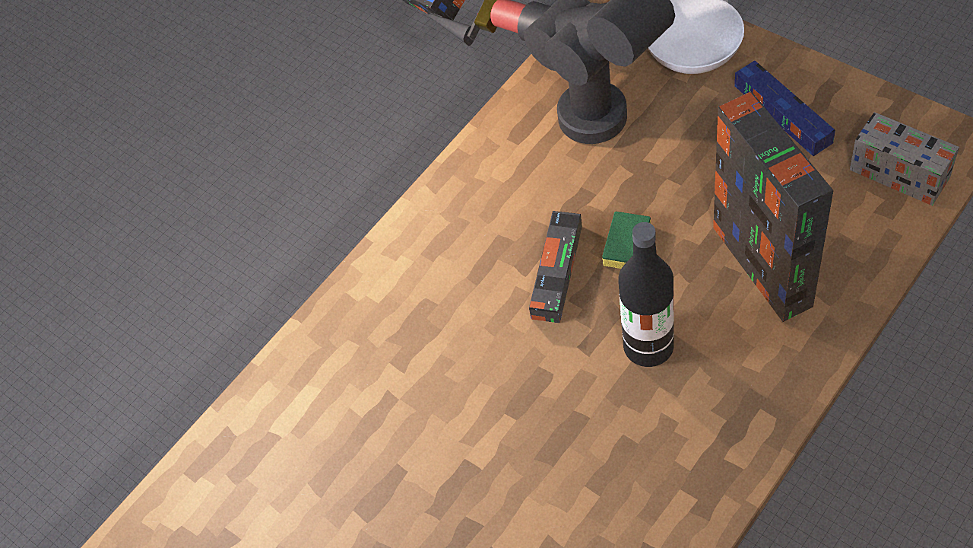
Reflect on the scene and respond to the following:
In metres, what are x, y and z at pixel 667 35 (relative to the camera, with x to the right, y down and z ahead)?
(0.319, -0.419, 2.199)

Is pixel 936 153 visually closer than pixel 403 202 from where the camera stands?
Yes

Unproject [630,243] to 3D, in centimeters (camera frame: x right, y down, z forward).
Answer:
(22.5, -4.8, 195.4)

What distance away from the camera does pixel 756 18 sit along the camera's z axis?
312.6cm

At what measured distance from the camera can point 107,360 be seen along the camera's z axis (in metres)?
2.82

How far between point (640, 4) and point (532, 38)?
0.28 metres

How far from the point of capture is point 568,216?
198.6 centimetres

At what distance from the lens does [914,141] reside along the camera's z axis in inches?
75.79

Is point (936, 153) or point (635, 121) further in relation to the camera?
point (635, 121)

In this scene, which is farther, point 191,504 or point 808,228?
point 191,504

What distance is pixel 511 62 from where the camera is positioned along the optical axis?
10.345 feet

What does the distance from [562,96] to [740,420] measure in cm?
65.2

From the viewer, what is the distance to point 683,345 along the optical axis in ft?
6.15

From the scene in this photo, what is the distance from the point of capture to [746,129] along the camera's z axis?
170.7cm

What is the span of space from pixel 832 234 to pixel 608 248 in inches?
13.76

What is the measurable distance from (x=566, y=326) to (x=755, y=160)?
0.40 metres

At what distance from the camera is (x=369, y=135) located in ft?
10.11
